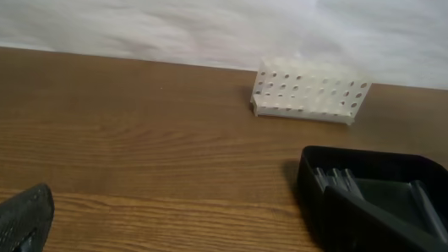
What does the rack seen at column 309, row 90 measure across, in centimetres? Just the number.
10.2
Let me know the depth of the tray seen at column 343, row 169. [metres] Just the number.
0.357
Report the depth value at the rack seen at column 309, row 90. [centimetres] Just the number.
46.1
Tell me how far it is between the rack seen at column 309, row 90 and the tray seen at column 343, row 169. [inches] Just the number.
5.9
